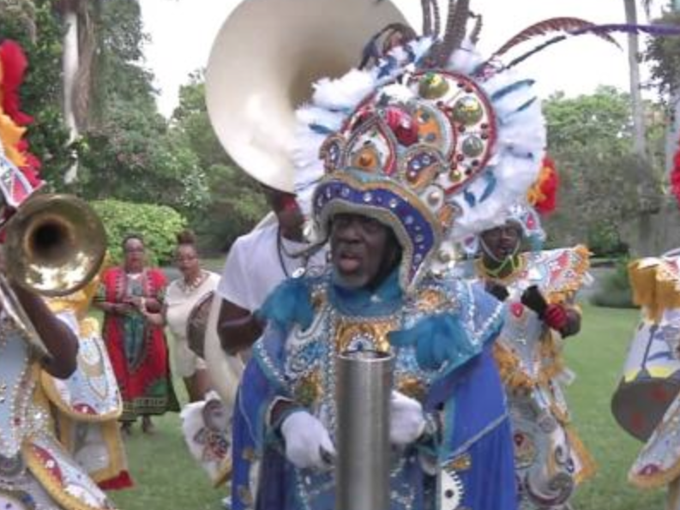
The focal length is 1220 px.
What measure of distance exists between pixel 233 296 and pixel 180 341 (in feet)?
16.5

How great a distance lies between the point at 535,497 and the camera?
6.43 metres

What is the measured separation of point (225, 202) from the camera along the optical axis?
38681 mm

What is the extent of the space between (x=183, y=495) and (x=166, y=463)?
1.17 metres

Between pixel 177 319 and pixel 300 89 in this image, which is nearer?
pixel 300 89

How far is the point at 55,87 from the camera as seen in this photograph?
22.7 metres

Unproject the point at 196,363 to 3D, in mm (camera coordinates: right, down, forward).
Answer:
(-1131, 854, 9646)

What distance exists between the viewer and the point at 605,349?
57.1 feet

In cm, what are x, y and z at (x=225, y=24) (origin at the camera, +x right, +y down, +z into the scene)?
(-42, -85, 454)

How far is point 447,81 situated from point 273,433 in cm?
117

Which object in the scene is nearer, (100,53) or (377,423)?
(377,423)

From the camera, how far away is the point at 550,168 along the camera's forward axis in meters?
6.96

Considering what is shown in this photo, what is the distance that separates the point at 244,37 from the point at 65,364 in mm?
1498

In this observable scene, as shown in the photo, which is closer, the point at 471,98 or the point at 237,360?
the point at 471,98

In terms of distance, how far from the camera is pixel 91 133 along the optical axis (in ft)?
92.1

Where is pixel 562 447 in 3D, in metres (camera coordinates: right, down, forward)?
(1.22, 1.06, 6.67)

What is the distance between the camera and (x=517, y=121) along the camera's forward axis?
363 centimetres

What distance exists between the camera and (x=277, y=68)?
15.1 feet

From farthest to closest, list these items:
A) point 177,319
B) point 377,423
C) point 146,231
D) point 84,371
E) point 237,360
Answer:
point 146,231
point 177,319
point 237,360
point 84,371
point 377,423

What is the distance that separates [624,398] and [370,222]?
9.44 ft

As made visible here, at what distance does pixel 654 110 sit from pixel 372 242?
38.2 meters

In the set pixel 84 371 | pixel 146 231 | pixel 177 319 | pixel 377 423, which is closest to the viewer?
pixel 377 423

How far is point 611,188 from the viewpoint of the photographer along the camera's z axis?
28782 millimetres
